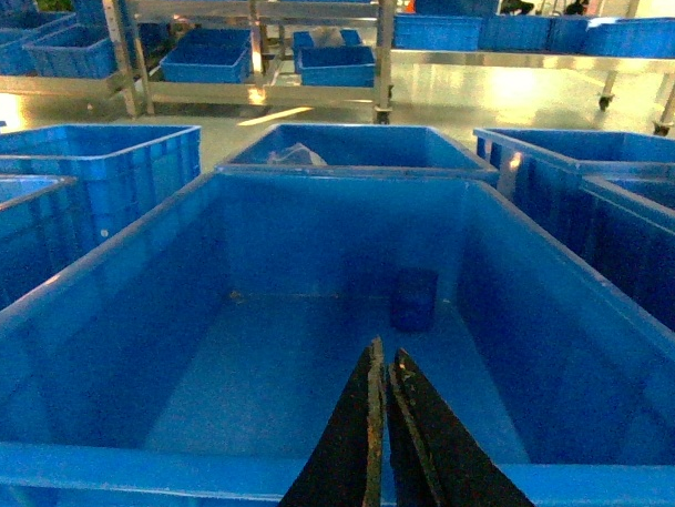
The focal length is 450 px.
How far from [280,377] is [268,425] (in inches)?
2.42

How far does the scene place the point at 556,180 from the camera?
1.898 ft

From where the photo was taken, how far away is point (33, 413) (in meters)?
0.219

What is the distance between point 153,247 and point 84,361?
0.115 m

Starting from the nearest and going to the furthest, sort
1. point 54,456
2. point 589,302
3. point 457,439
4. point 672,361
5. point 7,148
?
1. point 457,439
2. point 54,456
3. point 672,361
4. point 589,302
5. point 7,148

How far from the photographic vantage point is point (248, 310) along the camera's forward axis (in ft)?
1.754

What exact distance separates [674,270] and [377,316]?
11.30 inches

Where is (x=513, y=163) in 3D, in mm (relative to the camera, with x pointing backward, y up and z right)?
(-747, 151, 295)

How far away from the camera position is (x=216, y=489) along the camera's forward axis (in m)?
0.129

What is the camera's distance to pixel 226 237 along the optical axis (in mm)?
546

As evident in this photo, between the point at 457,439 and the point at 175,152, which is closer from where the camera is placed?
the point at 457,439

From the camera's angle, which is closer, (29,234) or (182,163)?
(29,234)

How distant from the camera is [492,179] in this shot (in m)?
0.535

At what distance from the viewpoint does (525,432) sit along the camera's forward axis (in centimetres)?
33.0

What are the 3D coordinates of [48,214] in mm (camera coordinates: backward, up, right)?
(-450, 39, -287)

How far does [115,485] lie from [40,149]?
97.0 centimetres

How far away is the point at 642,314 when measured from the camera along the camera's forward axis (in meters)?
0.224

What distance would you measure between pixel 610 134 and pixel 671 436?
0.947 m

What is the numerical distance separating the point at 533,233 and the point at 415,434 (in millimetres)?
308

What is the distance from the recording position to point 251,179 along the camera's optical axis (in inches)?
20.60

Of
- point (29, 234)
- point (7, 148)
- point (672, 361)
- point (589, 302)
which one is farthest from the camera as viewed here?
point (7, 148)

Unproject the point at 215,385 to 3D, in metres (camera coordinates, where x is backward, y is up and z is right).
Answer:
(-0.415, -0.123, -0.113)

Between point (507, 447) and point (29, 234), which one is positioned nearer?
point (507, 447)
